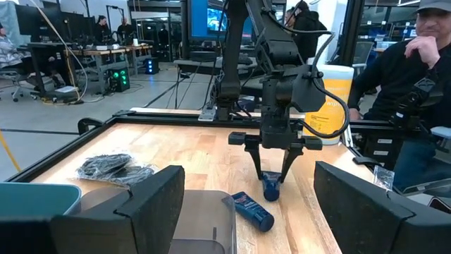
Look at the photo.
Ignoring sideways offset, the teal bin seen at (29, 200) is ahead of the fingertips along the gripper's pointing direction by 16.5 centimeters.
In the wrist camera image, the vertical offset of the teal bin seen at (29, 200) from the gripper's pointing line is 14.5 centimeters down.
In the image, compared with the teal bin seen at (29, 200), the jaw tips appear higher.
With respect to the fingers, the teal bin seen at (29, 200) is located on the left.
